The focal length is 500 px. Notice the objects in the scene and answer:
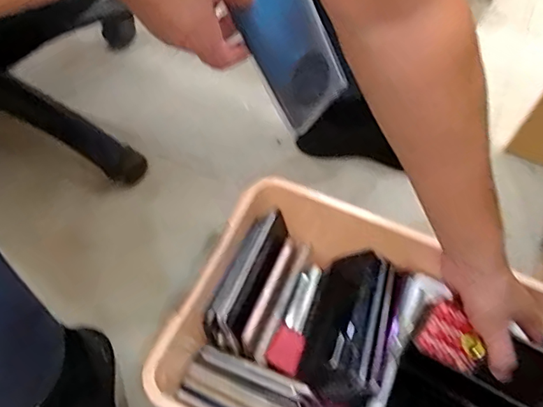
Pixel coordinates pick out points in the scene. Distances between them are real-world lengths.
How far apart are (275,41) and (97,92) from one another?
1.844 ft

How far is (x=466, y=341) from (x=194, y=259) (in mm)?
450

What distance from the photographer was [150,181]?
843 mm

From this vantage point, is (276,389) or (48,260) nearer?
(276,389)

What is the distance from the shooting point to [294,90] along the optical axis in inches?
18.34

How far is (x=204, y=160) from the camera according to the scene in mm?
841

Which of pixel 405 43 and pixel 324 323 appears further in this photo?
pixel 324 323

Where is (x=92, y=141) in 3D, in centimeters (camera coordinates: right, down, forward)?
(-27.6, -9.5, 75.1)

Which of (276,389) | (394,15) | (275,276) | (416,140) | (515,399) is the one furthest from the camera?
(275,276)

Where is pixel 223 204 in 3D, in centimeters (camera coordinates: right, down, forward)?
(-8.0, 0.3, 80.8)

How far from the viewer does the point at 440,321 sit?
48.4 cm

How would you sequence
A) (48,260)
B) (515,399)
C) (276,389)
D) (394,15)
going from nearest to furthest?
(394,15)
(515,399)
(276,389)
(48,260)

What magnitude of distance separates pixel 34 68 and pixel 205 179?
14.35 inches

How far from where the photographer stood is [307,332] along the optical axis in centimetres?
59.7

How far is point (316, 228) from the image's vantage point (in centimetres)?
63.4

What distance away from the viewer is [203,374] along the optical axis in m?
0.55

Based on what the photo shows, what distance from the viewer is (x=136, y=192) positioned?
83.9cm

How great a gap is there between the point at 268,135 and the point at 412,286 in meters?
0.40

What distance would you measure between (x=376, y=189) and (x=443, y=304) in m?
0.36

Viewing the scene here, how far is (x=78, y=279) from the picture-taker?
772 mm

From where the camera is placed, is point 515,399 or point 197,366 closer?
point 515,399

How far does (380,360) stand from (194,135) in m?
0.53

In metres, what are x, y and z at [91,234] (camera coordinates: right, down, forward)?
(-0.300, 0.051, 0.812)
